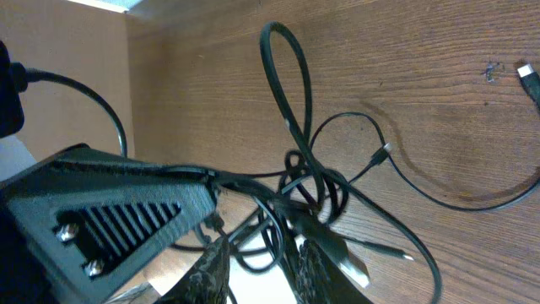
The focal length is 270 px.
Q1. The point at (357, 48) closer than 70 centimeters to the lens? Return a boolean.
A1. true

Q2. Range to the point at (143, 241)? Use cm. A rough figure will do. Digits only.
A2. 12

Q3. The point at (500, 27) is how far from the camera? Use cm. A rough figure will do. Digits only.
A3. 22

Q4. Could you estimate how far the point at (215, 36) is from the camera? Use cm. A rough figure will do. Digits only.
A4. 48

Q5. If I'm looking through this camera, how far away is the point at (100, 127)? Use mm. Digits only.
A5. 759

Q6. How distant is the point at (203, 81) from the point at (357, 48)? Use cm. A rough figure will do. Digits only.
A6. 31

